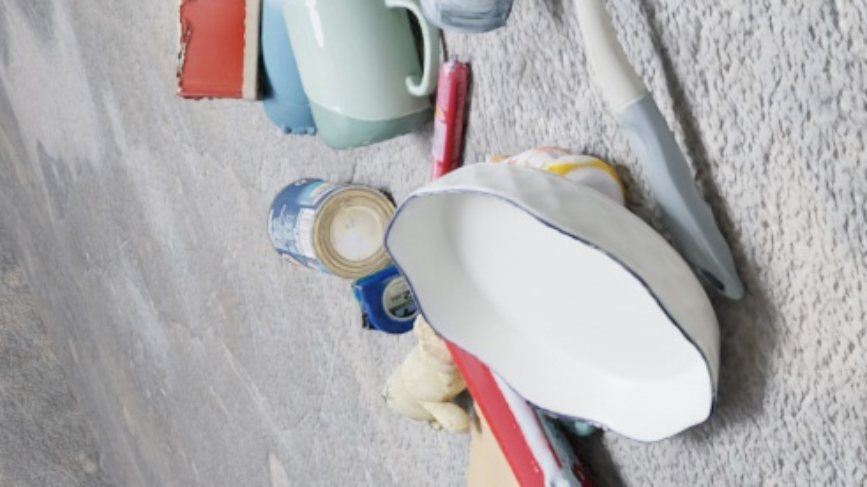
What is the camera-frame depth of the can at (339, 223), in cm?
129.7
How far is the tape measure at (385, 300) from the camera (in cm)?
125.4
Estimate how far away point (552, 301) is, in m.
0.874
